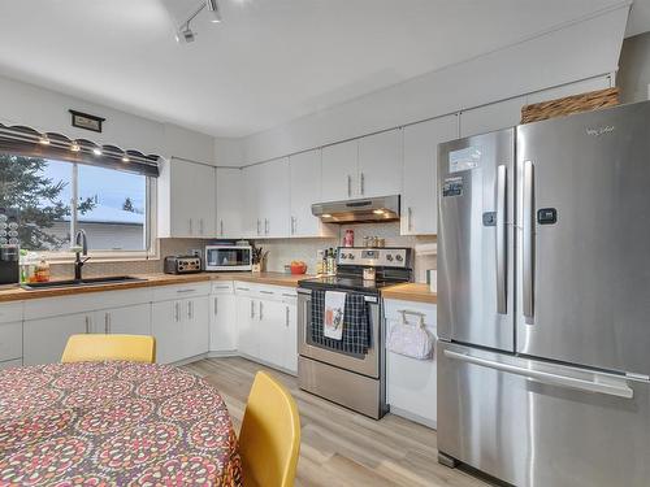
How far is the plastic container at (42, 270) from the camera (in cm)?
262.3
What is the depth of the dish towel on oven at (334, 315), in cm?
242.7
